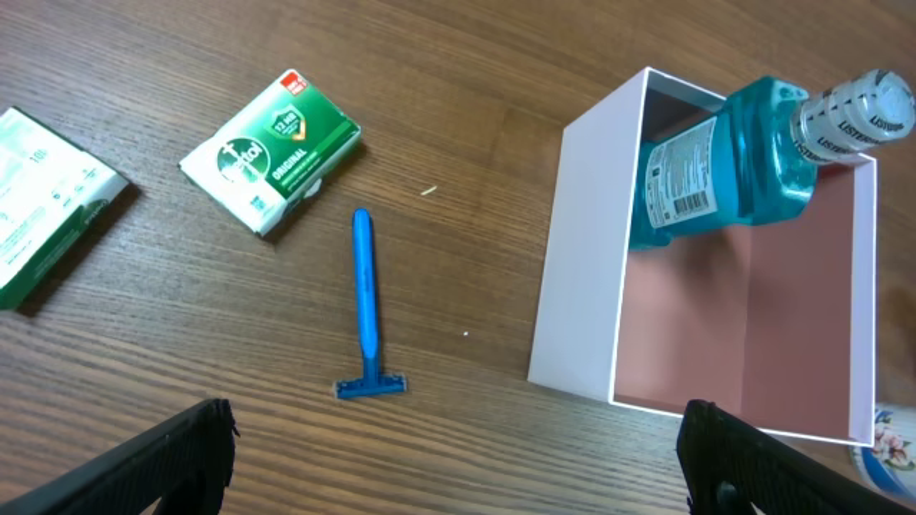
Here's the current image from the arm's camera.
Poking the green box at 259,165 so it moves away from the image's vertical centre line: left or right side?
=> right
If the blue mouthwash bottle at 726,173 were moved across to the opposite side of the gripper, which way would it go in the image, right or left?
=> left
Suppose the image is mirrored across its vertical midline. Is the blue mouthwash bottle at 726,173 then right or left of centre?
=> left
